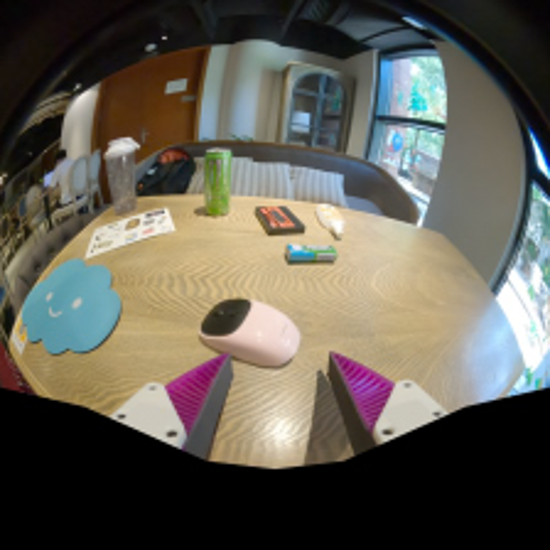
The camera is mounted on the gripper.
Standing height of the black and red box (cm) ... 1.5
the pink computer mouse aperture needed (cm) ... 6.1
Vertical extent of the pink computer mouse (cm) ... 3.2
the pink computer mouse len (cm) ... 9.8
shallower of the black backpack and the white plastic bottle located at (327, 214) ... white plastic bottle
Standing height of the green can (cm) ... 14.0
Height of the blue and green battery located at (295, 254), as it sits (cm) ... 2.2
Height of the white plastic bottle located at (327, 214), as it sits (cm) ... 2.3
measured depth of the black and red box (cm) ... 44.3
